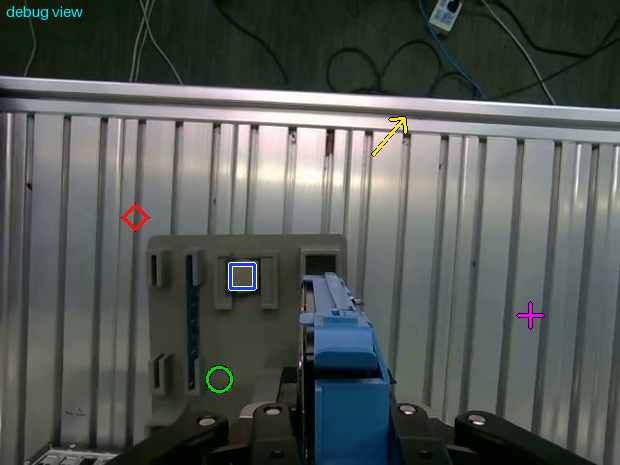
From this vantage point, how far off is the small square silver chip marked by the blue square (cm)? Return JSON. {"estimate_cm": 39.1}
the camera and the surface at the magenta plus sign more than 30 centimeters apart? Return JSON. {"estimate": true}
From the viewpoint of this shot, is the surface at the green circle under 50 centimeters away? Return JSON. {"estimate": true}
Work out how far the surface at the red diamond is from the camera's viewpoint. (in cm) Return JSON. {"estimate_cm": 41.1}
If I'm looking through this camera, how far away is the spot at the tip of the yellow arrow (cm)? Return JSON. {"estimate_cm": 40.2}
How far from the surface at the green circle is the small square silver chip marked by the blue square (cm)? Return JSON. {"estimate_cm": 11.4}
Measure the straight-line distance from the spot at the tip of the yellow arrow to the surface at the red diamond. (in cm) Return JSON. {"estimate_cm": 30.5}
